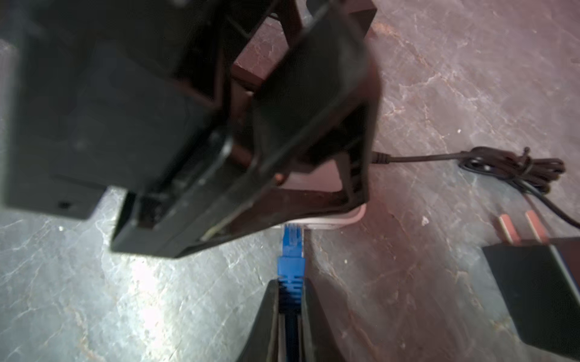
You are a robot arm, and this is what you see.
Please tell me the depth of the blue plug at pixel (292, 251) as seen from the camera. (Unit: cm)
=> Close to 9.6 centimeters.
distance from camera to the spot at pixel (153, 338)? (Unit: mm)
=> About 94 millimeters.
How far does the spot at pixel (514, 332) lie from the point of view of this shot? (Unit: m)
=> It's 0.115 meters away.
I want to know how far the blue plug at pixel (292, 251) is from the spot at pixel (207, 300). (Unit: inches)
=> About 1.9 inches apart.
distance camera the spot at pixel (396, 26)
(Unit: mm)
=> Roughly 189 millimeters.
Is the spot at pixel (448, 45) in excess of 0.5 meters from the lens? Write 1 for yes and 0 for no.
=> 0
